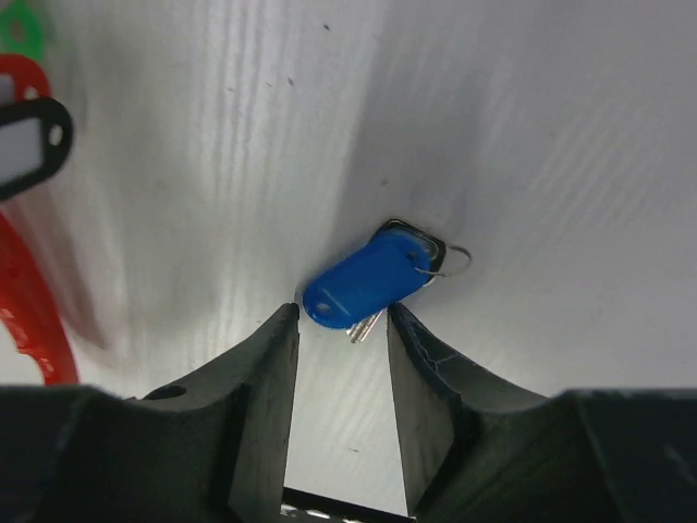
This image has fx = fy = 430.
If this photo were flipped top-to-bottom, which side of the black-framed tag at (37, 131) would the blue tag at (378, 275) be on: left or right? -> right
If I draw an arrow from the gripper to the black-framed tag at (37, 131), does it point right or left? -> left
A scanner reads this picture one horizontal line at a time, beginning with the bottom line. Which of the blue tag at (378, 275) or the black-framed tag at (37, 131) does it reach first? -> the blue tag
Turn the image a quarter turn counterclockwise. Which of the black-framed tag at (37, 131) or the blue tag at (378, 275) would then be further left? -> the black-framed tag
